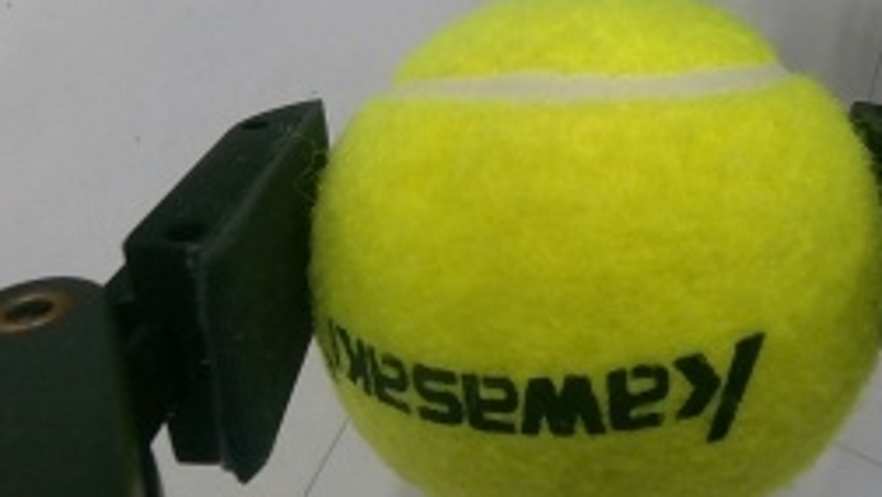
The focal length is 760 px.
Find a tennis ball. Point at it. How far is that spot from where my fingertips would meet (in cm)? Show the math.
Where the fingertips would meet: at (568, 188), depth ≈ 10.8 cm
Tennis ball: at (600, 271), depth ≈ 7.0 cm
Forward = object depth - fingertip depth = 7.0 - 10.8 = -3.8 cm
Right of the fingertips ≈ 0.1 cm
Down from the fingertips ≈ 0.9 cm
Straight-line distance = √(forward² + right² + down²) = √((-3.8)² + 0.1² + 0.9²) = 3.9 cm
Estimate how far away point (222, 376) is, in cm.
7.6
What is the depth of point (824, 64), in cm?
24.1
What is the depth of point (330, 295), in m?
0.084
